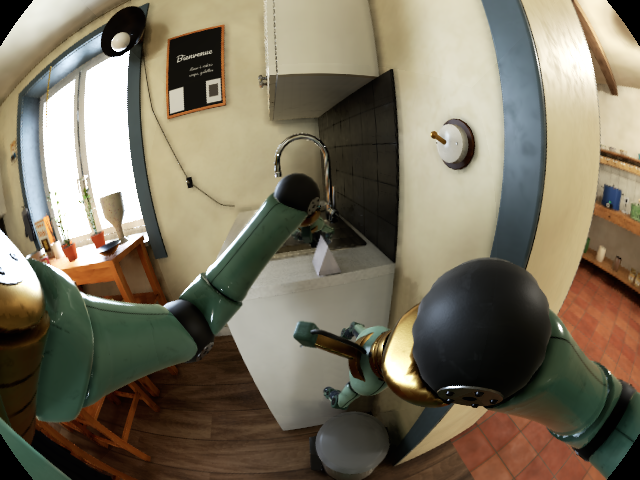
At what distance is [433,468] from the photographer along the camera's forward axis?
1.761 feet

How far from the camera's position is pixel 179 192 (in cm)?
109.5

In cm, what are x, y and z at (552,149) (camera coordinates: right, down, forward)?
(27.0, -10.5, 14.5)

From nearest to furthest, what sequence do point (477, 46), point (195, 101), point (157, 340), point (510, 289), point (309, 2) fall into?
point (510, 289) < point (157, 340) < point (477, 46) < point (309, 2) < point (195, 101)

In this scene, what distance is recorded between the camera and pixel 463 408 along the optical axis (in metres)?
0.383

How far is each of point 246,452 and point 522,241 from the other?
128.9 cm

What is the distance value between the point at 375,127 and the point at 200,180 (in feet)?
3.260

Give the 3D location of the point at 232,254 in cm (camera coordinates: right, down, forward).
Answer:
(-11.2, 1.9, 27.3)

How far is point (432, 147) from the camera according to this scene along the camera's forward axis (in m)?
0.350

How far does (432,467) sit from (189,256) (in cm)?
175.3

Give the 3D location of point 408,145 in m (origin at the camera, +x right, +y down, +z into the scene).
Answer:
(0.187, -0.199, 0.422)

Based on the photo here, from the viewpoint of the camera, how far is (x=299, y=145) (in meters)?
1.158

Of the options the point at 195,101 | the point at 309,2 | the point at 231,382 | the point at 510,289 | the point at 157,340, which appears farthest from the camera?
the point at 231,382

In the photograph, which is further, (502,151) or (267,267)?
(267,267)

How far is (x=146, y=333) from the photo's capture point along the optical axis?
0.133 meters

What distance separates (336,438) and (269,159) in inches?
50.80

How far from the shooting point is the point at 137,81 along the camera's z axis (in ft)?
2.495

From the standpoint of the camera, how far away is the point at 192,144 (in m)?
1.020

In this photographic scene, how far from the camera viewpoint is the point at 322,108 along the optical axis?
2.816 ft

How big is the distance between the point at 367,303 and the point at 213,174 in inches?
40.63

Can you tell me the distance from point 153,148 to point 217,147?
1.332 ft

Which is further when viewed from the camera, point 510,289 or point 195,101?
point 195,101

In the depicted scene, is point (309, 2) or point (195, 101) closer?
point (309, 2)
